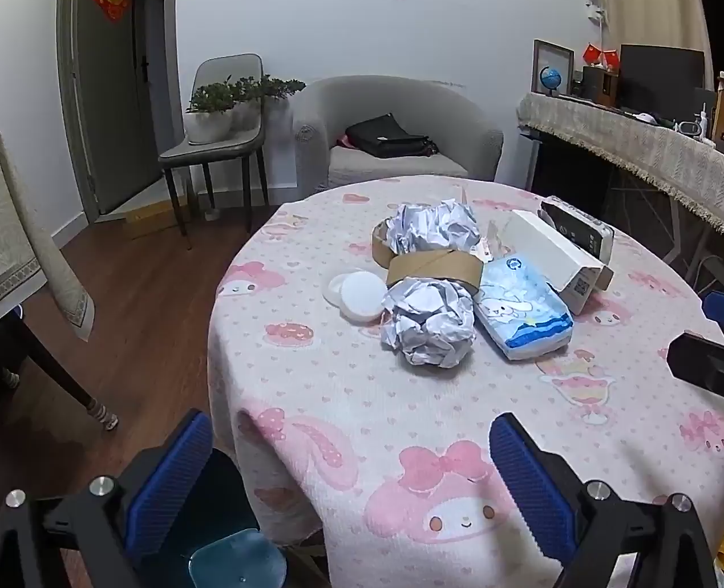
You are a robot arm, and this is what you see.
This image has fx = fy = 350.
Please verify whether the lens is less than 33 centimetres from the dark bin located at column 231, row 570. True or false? False
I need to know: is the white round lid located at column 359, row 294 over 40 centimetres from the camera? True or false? False
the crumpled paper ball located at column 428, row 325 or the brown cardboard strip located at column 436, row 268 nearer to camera The crumpled paper ball
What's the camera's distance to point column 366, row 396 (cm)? 16.8 centimetres
